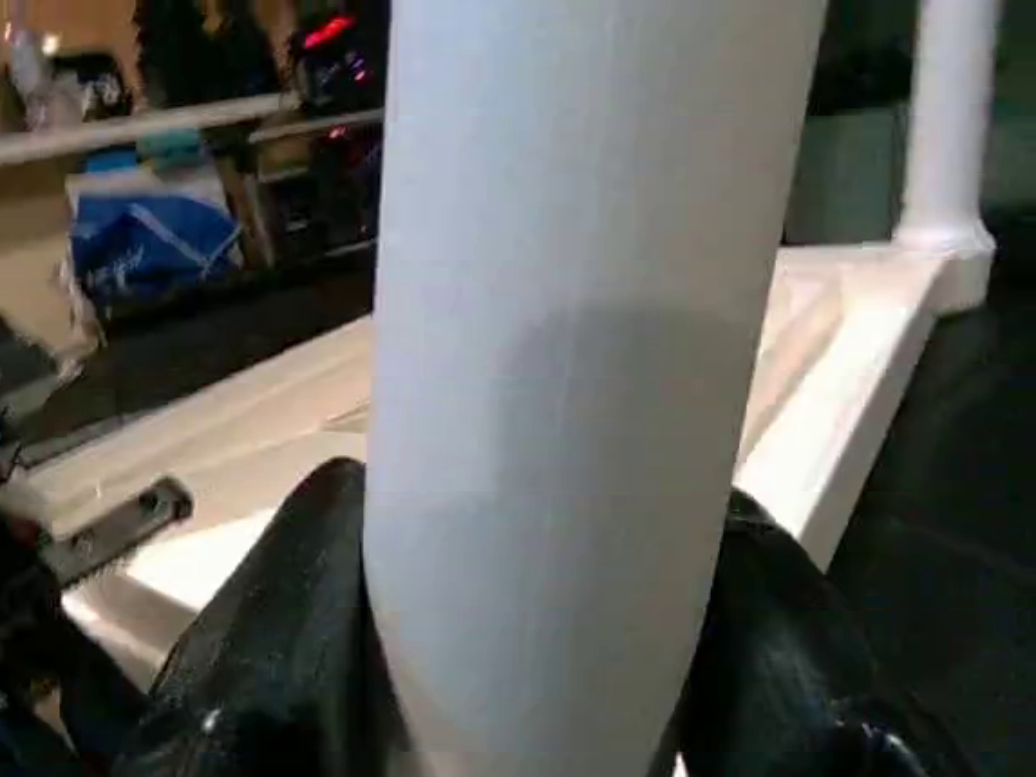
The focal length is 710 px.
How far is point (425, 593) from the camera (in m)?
0.07
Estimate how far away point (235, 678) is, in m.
0.06
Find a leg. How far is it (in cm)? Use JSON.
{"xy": [583, 396], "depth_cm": 6.1}
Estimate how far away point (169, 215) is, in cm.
119.3
